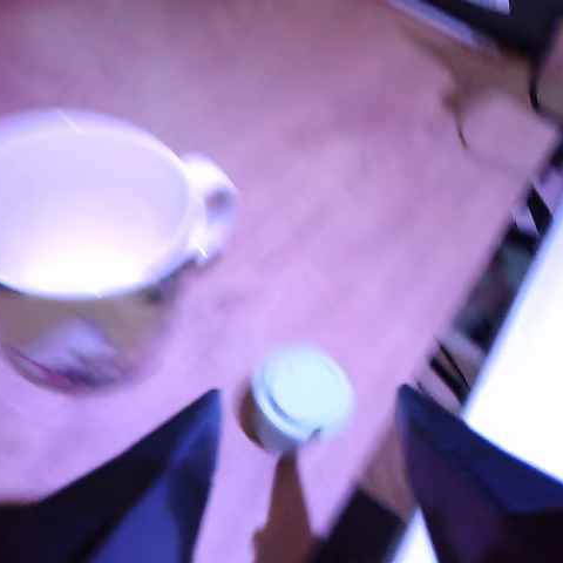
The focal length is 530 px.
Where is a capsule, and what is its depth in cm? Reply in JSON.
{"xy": [299, 395], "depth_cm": 19.1}
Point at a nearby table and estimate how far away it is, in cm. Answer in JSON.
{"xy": [377, 210], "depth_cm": 32.7}
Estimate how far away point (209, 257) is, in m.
0.273
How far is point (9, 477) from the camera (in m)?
0.192
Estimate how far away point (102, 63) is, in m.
0.360
